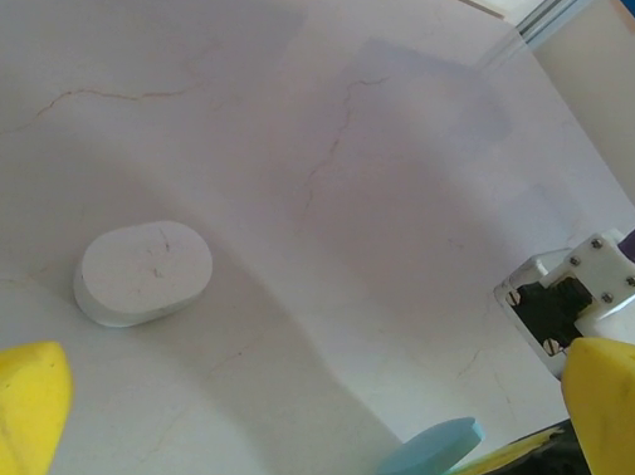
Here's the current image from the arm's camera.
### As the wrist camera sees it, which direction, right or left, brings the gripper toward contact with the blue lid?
right

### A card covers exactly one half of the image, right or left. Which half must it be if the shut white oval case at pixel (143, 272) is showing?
right

